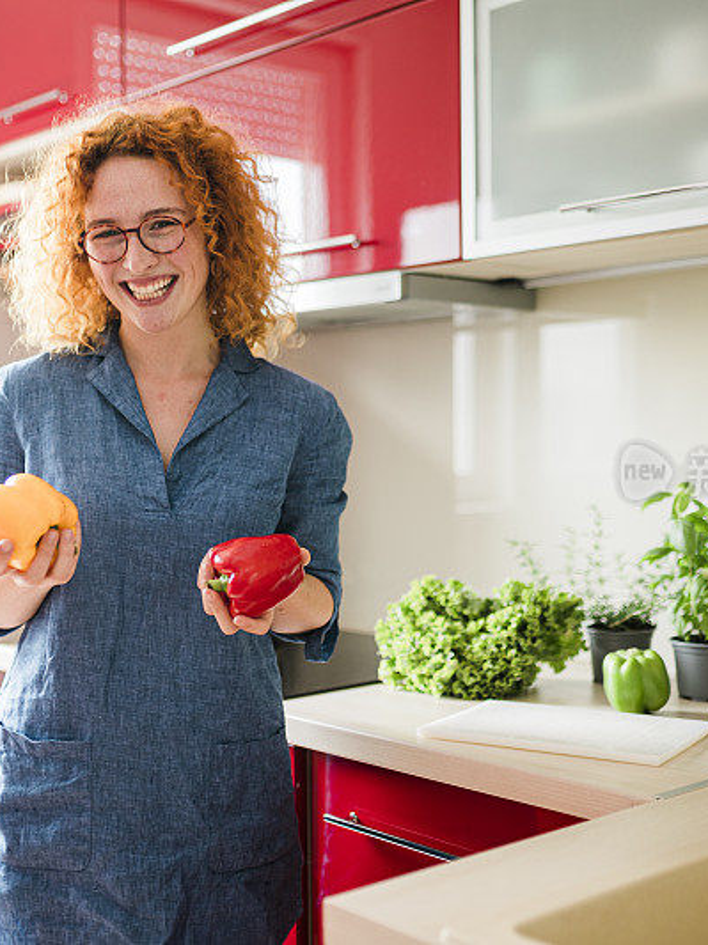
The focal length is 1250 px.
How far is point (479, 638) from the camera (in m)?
1.815
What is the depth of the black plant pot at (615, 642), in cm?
184.9
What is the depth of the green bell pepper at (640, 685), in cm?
167.3
